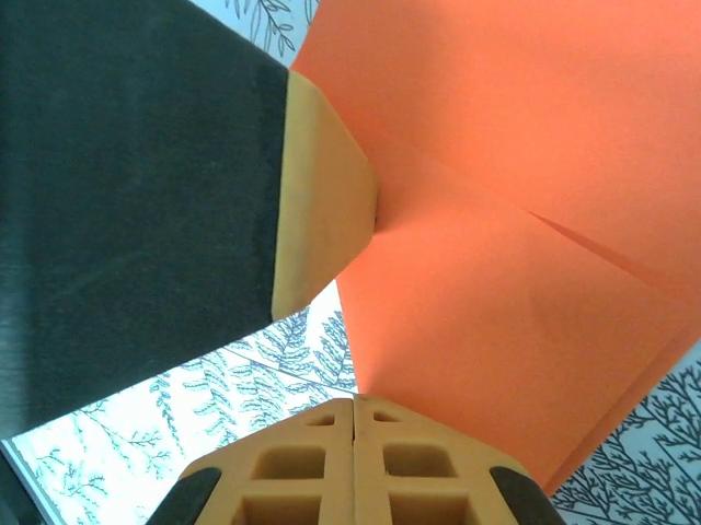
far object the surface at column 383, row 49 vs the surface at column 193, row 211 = surface at column 383, row 49
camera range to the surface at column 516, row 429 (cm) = 8
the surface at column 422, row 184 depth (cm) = 9
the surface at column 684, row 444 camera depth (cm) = 7
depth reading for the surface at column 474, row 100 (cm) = 8
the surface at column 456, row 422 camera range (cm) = 9
